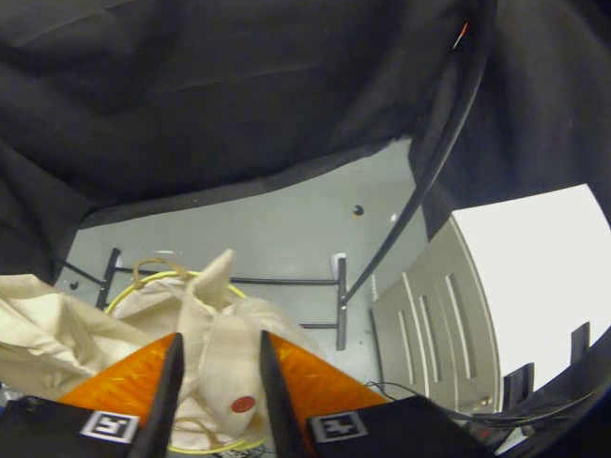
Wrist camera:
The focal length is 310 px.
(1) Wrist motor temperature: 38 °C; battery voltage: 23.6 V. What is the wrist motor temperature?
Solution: The wrist motor temperature is 38 °C.
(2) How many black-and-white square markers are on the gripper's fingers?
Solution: Two
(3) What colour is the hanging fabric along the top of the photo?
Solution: The hanging fabric is black.
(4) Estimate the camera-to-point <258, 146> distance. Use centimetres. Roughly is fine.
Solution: Roughly 102 cm from the viewpoint.
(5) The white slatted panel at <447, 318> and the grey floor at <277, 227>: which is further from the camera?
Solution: The grey floor is the more distant one.
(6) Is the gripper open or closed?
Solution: Open
